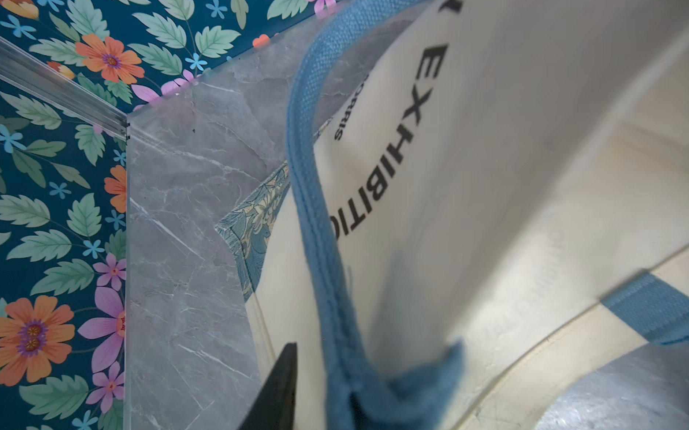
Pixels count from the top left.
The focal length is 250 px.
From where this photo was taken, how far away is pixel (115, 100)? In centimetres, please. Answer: 46.0
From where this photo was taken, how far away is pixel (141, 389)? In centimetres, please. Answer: 33.5
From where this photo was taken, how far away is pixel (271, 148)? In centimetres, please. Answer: 37.5
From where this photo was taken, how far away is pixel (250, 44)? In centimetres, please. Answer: 43.7
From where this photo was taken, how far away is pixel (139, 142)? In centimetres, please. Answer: 45.4
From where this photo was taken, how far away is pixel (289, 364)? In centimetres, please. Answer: 8.0
